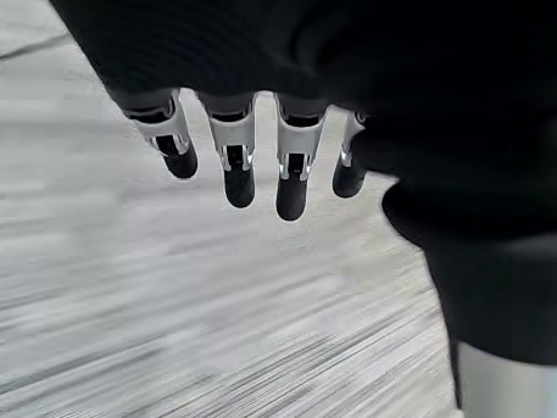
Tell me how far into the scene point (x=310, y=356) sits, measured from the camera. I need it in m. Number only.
0.708
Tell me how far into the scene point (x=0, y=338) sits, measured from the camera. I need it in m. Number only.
0.464
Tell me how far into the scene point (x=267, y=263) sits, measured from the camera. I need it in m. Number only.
0.749
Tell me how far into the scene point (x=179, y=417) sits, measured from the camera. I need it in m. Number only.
0.530
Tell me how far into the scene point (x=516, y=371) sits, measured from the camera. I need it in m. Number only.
0.071
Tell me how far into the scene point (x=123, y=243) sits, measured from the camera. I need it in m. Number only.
0.606
